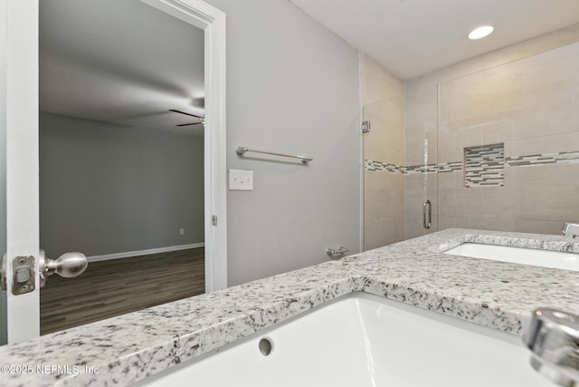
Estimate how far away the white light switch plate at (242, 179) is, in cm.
166.5
